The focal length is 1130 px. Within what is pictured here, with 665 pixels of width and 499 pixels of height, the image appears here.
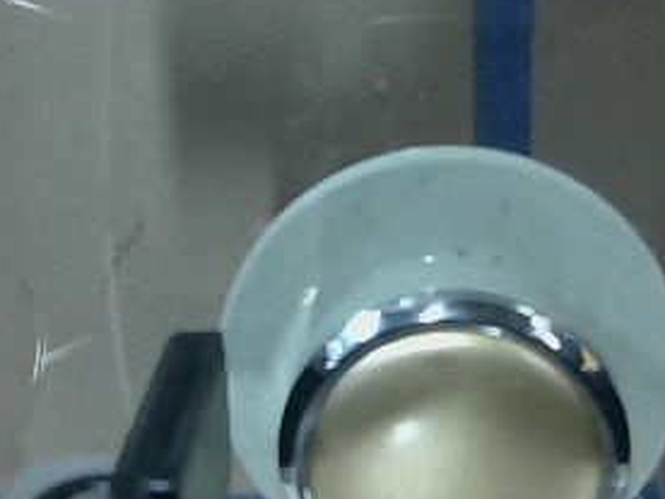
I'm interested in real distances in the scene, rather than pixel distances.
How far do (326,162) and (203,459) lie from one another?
0.086 metres

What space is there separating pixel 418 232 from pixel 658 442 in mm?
43

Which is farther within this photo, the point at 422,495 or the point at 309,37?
the point at 309,37

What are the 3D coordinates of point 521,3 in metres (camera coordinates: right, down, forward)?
(0.032, -0.041, 0.187)

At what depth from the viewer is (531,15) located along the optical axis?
0.614 ft

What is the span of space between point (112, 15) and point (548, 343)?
0.100 m

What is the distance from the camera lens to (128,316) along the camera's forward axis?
0.689 ft

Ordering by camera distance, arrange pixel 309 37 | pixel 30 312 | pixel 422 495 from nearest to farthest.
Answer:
pixel 422 495, pixel 309 37, pixel 30 312

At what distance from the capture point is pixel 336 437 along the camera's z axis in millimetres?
137

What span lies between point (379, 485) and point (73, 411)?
9.6 cm

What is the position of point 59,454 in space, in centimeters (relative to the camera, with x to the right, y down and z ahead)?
(-5.1, 3.8, 22.0)

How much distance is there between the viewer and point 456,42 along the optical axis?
18.9 centimetres

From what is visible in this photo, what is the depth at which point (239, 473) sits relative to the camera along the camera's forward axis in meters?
0.134

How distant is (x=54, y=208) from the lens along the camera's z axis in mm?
204

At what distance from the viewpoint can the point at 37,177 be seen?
202 mm

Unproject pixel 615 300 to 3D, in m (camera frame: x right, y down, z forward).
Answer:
(0.038, 0.007, 0.151)

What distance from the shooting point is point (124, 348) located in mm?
212

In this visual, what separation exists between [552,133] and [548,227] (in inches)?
1.92

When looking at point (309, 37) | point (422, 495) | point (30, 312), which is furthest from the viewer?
point (30, 312)

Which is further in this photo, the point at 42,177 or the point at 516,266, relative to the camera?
the point at 42,177

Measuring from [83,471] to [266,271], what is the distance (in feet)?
0.276

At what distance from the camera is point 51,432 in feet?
0.718

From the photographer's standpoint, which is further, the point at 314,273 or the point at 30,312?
the point at 30,312
